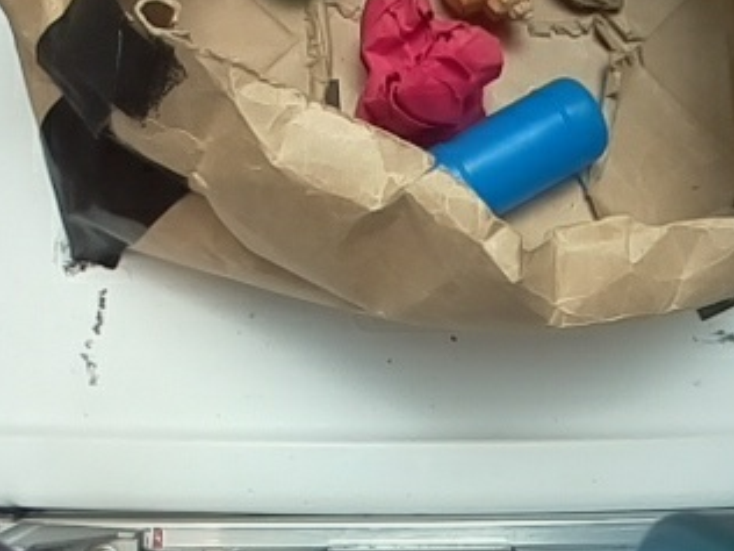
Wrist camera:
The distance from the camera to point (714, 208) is 293 millimeters.
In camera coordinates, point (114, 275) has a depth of 280 millimeters.
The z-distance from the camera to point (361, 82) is 295 millimeters.
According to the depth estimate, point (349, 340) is 282 millimeters from the camera.
